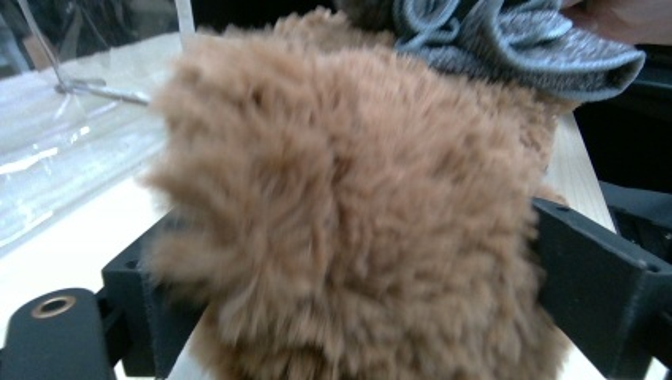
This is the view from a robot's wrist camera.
What's the z-distance of the spot at (420, 110) from the camera?
[A] 12.6 cm
[B] 8.9 cm
[C] 17.8 cm
[D] 6.3 cm
B
Estimate the distance between the camera and the spot at (7, 144).
[A] 19.3 cm
[B] 27.4 cm
B
How far away does the spot at (568, 319) sit from the point where this was shot?
[A] 14.1 cm
[B] 7.6 cm
B
